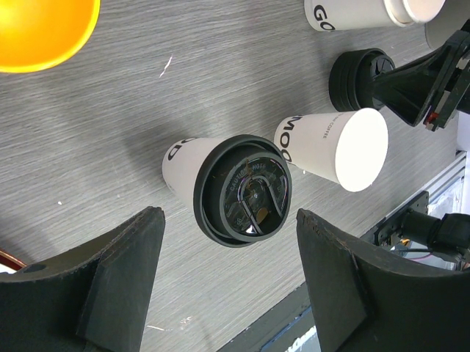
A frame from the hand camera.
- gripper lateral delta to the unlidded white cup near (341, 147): right 11 cm
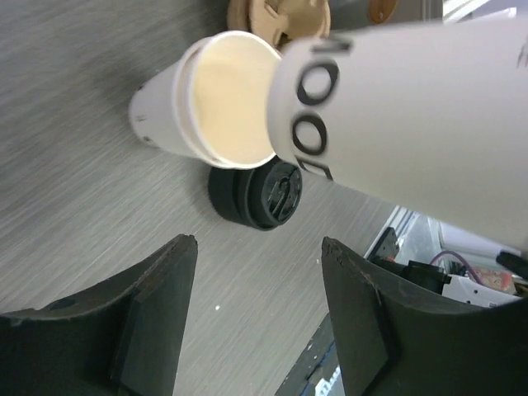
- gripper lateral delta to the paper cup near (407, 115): right 5 cm
